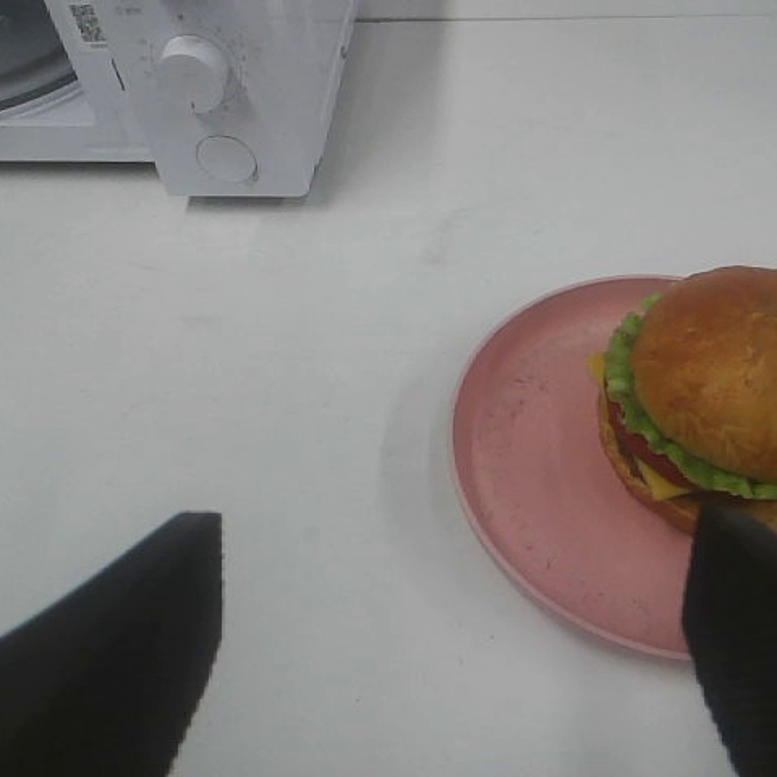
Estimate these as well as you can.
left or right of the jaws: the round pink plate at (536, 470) Right.
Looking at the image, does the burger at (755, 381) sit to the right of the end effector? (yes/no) Yes.
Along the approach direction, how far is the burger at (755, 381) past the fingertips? About 183 millimeters.
